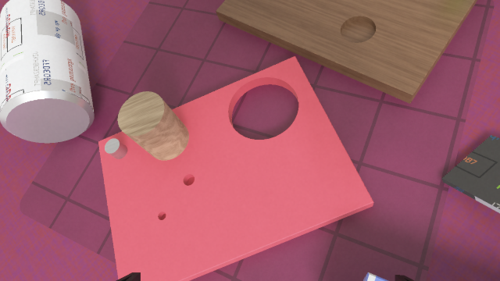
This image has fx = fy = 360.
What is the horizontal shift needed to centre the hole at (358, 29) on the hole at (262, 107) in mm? 97
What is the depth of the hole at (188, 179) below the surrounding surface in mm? 6
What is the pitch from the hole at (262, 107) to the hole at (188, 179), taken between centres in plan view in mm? 77
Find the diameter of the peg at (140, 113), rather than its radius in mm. 34
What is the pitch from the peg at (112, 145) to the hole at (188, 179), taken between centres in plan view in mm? 67
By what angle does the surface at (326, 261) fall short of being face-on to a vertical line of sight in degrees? 0
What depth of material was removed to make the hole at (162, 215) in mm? 5
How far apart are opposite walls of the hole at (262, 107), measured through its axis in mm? 55
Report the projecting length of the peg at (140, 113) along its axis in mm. 43
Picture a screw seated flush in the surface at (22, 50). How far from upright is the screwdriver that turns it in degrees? 9
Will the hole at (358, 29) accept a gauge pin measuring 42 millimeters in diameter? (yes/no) no
